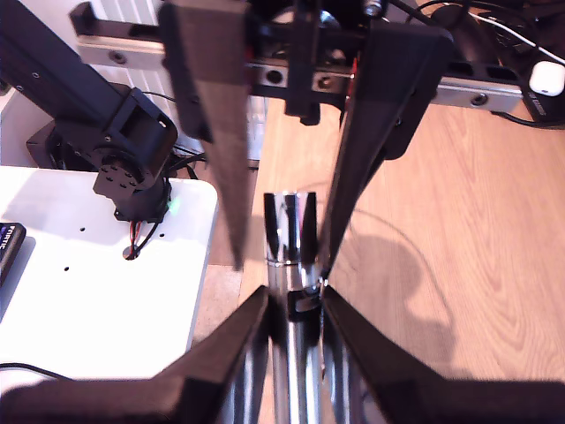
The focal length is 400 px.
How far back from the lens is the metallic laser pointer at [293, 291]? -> 11.7 cm
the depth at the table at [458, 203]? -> 50.3 cm
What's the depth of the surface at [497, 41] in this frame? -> 64.1 cm
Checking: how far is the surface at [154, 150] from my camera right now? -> 38.9 cm
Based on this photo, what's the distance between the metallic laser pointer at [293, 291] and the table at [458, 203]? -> 44.1 cm
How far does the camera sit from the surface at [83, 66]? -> 33.8 cm
